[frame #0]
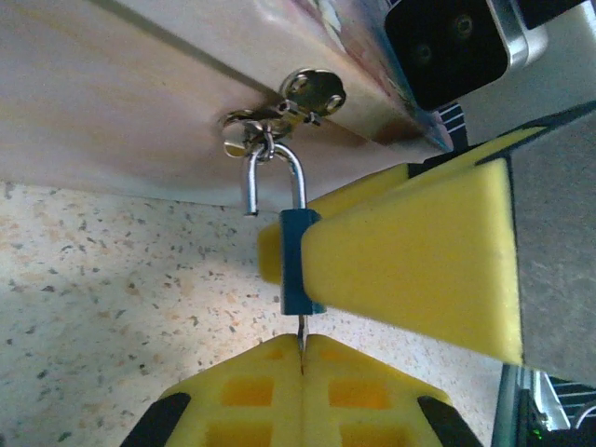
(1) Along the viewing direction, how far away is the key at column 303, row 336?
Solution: 8.8 centimeters.
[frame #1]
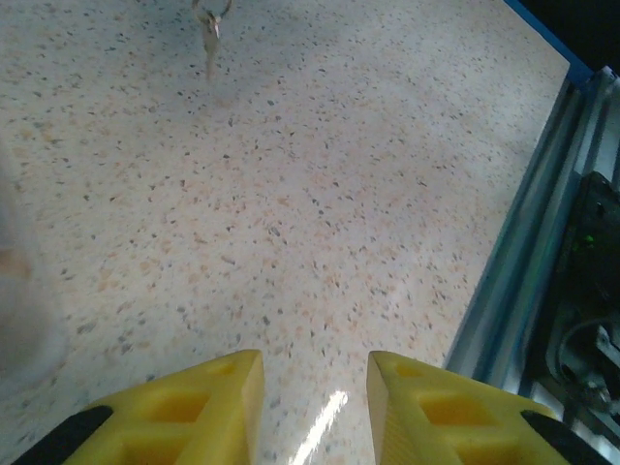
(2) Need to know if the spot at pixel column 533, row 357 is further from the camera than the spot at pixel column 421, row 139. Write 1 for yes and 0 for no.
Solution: 0
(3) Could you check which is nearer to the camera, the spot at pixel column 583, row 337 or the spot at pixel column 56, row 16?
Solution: The spot at pixel column 56, row 16.
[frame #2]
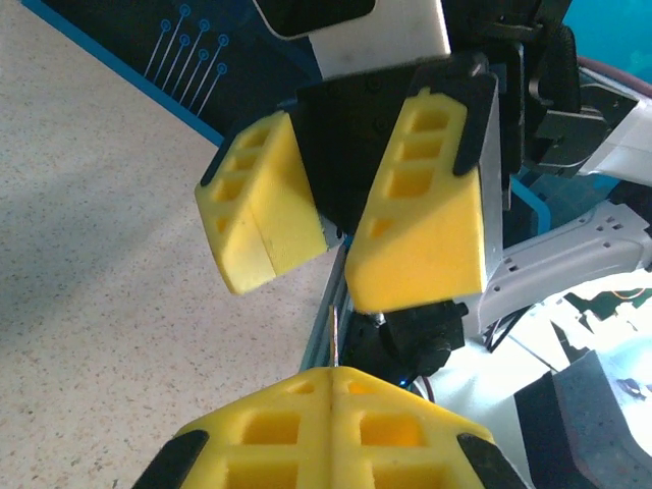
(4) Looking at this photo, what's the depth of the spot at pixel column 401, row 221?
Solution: 9.4 centimeters.
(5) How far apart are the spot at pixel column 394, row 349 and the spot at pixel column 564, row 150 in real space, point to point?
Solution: 26.3 centimeters.
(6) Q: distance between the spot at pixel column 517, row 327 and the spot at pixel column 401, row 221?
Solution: 90.8 centimeters.
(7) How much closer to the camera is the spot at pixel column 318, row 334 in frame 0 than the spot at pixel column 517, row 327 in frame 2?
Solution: 79.2 centimeters.
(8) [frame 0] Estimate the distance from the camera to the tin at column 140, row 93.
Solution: 7.5 centimeters.
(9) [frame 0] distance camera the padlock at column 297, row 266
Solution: 8.5 centimeters.
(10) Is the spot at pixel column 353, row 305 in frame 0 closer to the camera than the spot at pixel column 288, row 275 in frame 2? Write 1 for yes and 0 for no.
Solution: 1
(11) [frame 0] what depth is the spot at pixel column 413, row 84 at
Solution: 13.5 centimeters.
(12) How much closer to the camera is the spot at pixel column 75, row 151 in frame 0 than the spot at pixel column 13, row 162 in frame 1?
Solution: 5.2 centimeters.
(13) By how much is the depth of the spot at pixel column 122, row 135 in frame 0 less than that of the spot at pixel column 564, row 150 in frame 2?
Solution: 12.6 centimeters.
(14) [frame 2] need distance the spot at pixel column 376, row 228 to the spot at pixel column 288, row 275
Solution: 43.3 centimeters.
